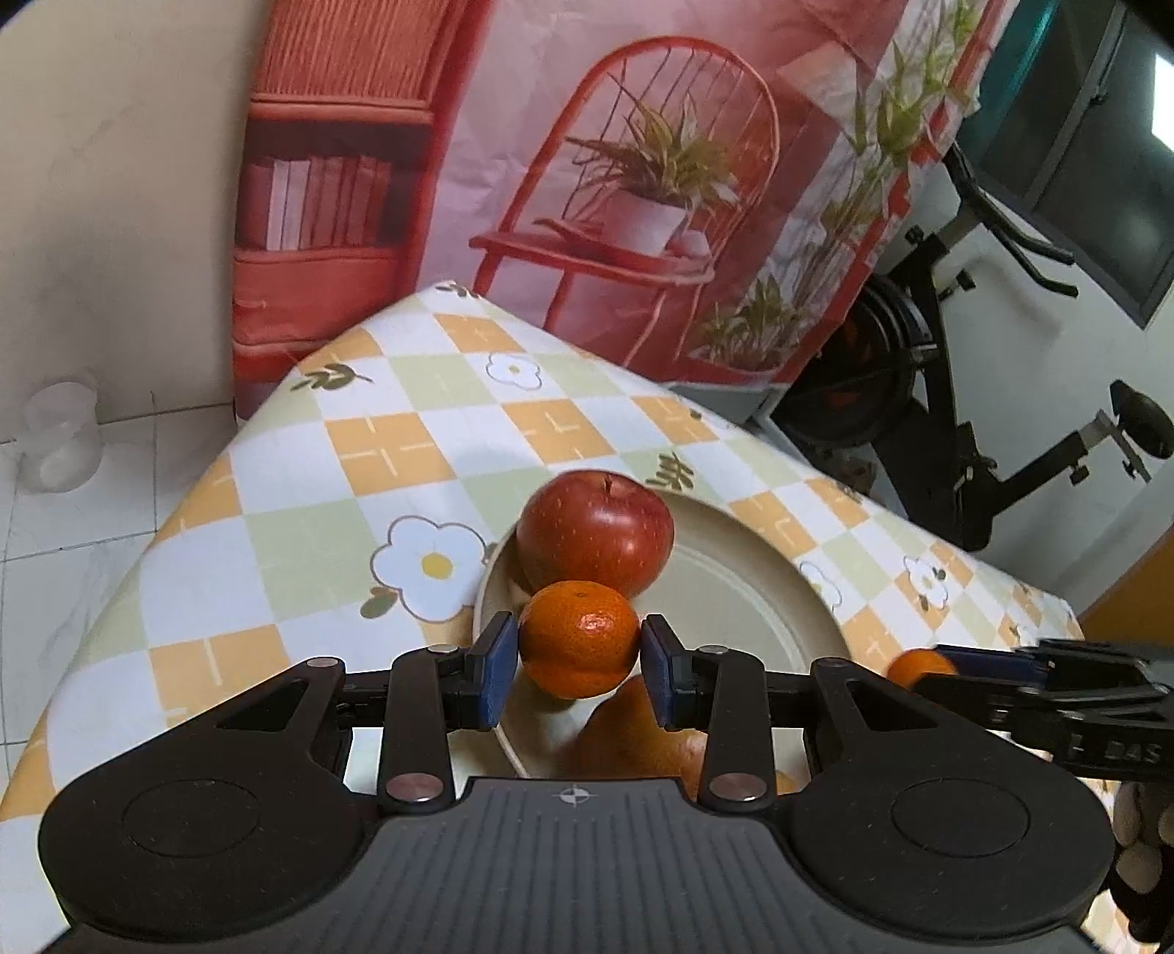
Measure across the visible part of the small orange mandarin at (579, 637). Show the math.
Actual span ≈ 3.4 cm
Endpoints: (579, 581), (579, 699)
Apparent span = 699 − 581 = 118 px
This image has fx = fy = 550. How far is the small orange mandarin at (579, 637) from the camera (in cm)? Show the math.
Depth = focal length × actual span ÷ apparent span = 550 × 3.4 ÷ 118 = 15.8 cm
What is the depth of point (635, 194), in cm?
66.4
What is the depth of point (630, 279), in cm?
78.5
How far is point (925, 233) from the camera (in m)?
1.046
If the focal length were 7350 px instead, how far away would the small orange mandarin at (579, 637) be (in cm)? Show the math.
Depth = focal length × actual span ÷ apparent span = 7350 × 3.4 ÷ 118 = 211.8 cm
